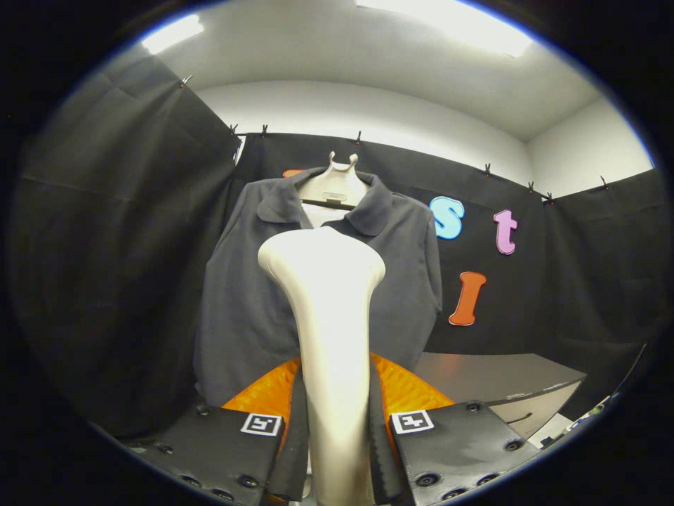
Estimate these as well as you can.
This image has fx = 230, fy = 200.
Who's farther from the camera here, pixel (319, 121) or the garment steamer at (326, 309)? Pixel (319, 121) lies farther out.
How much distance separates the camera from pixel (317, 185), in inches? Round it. Roughly 19 in.
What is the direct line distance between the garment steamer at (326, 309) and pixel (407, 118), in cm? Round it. Estimated: 257 cm.
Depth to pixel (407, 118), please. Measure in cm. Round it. I'd say 194 cm.
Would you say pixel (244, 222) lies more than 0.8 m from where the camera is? Nope
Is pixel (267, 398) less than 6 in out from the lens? Yep
